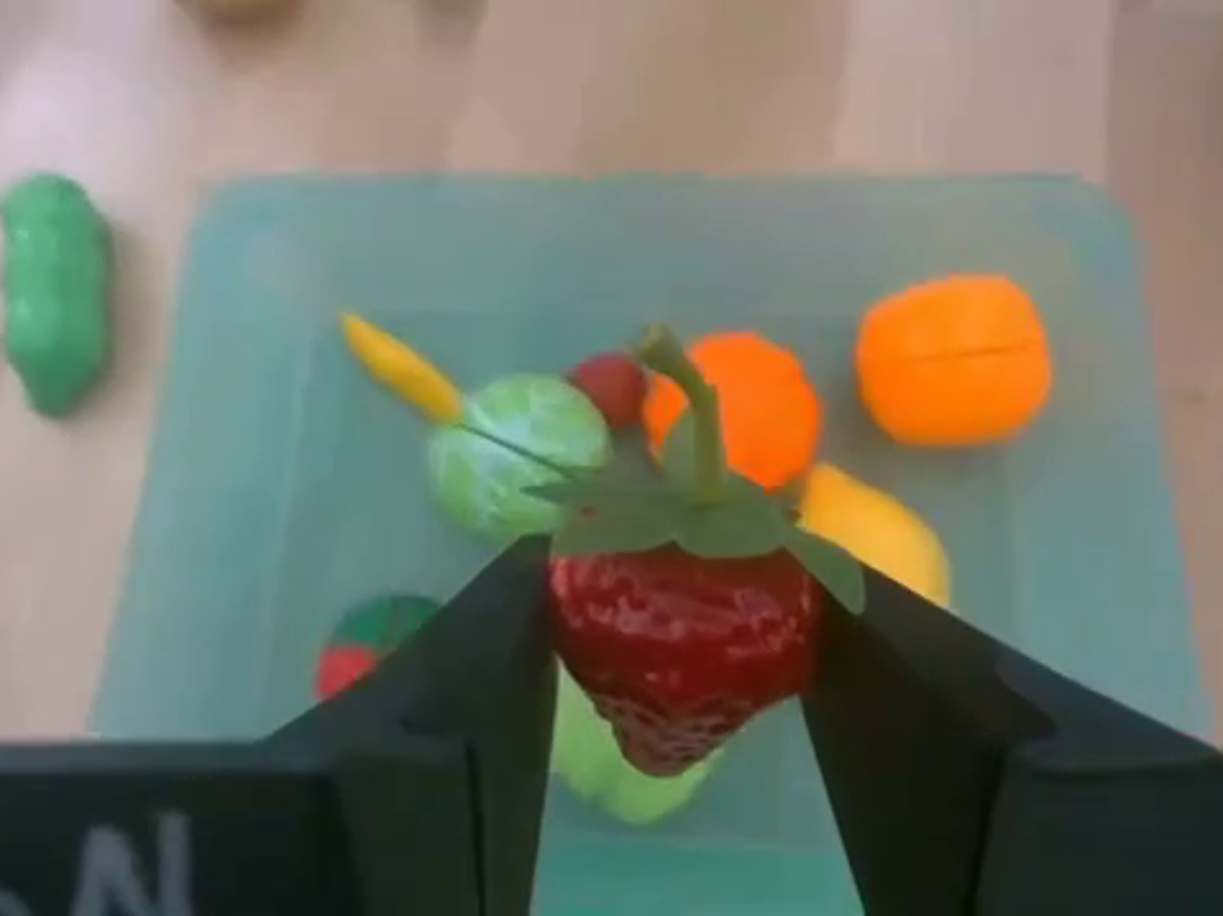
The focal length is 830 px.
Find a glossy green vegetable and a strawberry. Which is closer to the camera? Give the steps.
Glossy green vegetable: pixel (55, 259), depth ≈ 28.0 cm
Strawberry: pixel (692, 579), depth ≈ 8.9 cm
Compare the depths: 8.9 < 28.0
Answer: strawberry
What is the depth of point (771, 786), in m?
0.241
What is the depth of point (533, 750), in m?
0.090
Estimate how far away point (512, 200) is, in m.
0.309
